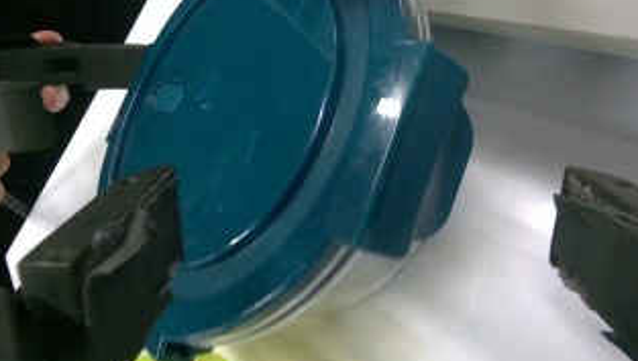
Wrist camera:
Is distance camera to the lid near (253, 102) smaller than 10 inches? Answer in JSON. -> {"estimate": true}
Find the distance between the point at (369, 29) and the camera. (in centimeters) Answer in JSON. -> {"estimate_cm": 11.4}
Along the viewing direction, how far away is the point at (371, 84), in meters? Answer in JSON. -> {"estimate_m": 0.108}
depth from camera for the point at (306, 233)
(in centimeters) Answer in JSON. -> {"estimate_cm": 10.9}
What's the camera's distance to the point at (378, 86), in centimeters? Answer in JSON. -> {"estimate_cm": 10.6}
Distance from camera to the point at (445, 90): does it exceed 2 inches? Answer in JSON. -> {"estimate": true}
